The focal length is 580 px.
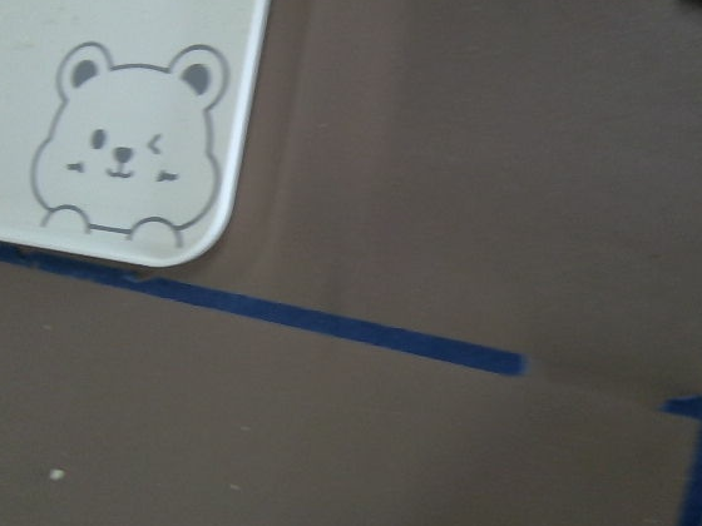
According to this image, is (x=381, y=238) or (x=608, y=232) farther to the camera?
(x=381, y=238)

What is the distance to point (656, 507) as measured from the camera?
215 mm

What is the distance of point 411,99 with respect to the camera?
0.841 ft

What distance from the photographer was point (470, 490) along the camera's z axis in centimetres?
23.8

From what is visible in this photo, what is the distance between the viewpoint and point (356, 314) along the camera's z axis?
0.259m

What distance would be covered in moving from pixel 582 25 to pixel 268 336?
0.629 ft

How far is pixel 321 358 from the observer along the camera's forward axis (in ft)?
0.865

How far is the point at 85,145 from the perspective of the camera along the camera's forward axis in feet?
1.018

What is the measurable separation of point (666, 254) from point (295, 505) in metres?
0.190

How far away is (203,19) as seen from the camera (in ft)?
0.956

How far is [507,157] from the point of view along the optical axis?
24.1cm

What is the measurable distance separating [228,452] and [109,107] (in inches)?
7.34

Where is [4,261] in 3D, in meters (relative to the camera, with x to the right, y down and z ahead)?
(-0.194, -0.001, 0.331)

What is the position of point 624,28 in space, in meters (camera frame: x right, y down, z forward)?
(0.110, -0.095, 0.229)

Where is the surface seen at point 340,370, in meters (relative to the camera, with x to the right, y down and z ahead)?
(-0.005, 0.048, 0.260)

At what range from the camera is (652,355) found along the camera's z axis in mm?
219

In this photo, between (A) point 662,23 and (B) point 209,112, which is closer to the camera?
(A) point 662,23

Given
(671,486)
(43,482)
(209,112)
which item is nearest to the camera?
(671,486)

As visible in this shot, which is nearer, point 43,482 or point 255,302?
point 255,302

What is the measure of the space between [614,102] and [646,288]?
0.248 feet

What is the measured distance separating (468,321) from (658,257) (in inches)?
3.07

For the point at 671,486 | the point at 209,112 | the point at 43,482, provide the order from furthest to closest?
the point at 43,482
the point at 209,112
the point at 671,486

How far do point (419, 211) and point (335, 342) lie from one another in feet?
0.229
